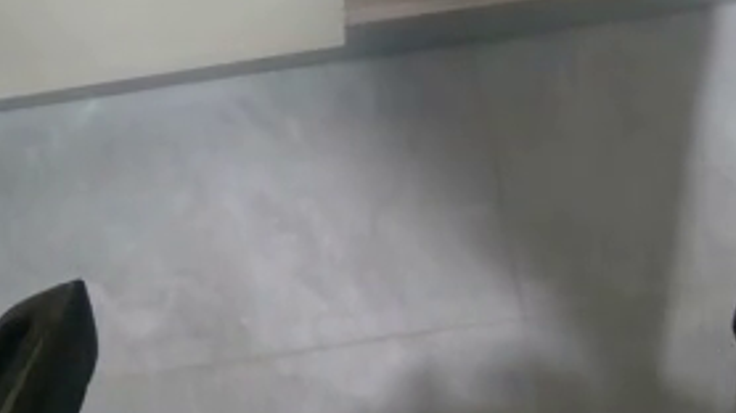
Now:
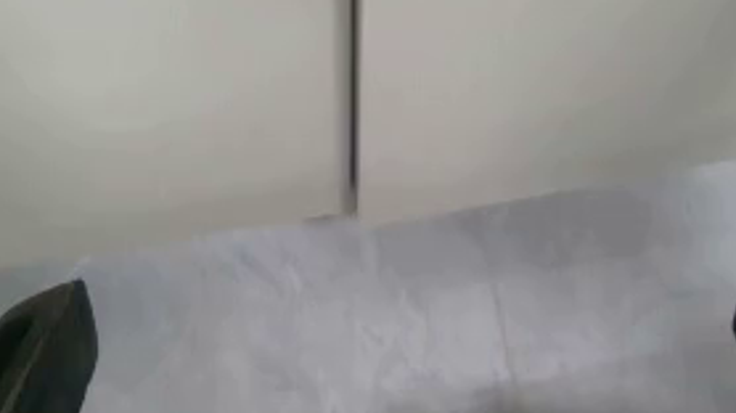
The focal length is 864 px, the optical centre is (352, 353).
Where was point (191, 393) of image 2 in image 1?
[195, 234]
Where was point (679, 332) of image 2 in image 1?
[672, 176]
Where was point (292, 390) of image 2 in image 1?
[292, 231]
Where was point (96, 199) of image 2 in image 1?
[97, 14]
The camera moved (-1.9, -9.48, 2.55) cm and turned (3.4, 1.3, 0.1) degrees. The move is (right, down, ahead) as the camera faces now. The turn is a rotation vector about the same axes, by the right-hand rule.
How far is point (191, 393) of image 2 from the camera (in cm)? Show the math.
Same point in image 1: (195, 234)
Lens distortion: small
Without the rotation = (195, 234) rotated by (-3.4, -1.3, -0.1) degrees = (176, 286)
Parallax in y = 286 − 393 = -107 px
Pixels from centre = 286 − 353 = -67 px
Depth = (focal length × move down − pixels from centre × move ahead) / parallax = (864 × (-9.48) − (-67) × 2.55) / (-107) = (-8190.72 − (-170.85)) / (-107) = -8019.87 / (-107) = 75.0 cm
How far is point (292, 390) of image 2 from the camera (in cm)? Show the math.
Same point in image 1: (292, 231)
Lens distortion: small
Without the rotation = (292, 231) rotated by (-3.4, -1.3, -0.1) degrees = (273, 283)
Parallax in y = 283 − 390 = -107 px
Pixels from centre = 283 − 353 = -70 px
Depth = (focal length × move down − pixels from centre × move ahead) / parallax = (864 × (-9.48) − (-70) × 2.55) / (-107) = (-8190.72 − (-178.5)) / (-107) = -8012.22 / (-107) = 74.9 cm
